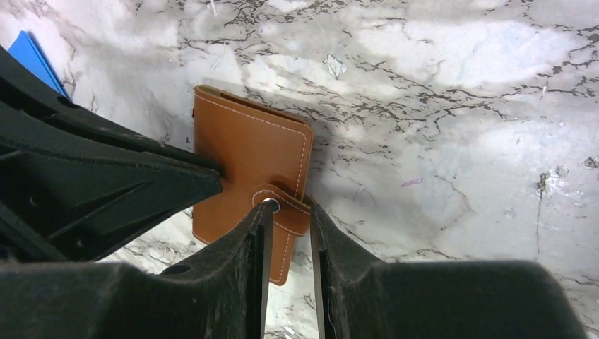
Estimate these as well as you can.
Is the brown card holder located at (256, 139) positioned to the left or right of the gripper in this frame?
Pretty sure it's left.
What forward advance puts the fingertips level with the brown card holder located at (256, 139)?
3.3cm from the fingertips.
